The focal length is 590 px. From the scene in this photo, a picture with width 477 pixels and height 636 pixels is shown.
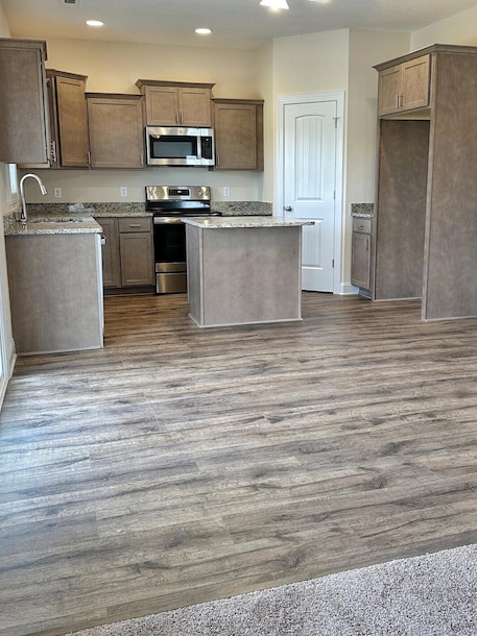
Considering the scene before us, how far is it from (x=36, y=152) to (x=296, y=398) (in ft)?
8.34

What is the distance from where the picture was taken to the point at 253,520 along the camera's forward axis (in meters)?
2.26

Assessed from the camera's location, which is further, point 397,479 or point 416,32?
point 416,32

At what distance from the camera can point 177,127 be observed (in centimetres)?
680

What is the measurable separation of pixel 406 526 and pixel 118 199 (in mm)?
5767

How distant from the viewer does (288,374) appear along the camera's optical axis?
3916mm

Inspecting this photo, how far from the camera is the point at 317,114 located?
6.40 meters

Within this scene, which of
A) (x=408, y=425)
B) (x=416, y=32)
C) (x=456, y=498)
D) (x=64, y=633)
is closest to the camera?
(x=64, y=633)

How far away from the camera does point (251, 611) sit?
5.85 ft

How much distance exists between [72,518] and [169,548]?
44 centimetres

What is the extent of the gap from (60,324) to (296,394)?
6.48 ft

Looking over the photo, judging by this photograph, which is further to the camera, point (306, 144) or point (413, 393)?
point (306, 144)

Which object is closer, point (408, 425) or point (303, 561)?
point (303, 561)

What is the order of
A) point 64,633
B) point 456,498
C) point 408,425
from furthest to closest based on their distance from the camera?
point 408,425 > point 456,498 > point 64,633

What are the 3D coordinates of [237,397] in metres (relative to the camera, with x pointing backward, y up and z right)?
(-3.52, -0.47, 0.00)

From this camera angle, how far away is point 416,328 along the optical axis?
5.08 meters

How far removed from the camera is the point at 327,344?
181 inches

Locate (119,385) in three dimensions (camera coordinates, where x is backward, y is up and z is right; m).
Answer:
(-3.79, -0.42, -0.74)

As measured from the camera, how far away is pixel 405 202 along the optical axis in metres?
6.06

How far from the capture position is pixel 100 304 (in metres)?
4.57

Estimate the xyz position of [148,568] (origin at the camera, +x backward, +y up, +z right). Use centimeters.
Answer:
(-201, -82, -29)

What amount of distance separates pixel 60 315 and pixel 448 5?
4414 millimetres

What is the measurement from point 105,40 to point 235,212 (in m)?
2.45
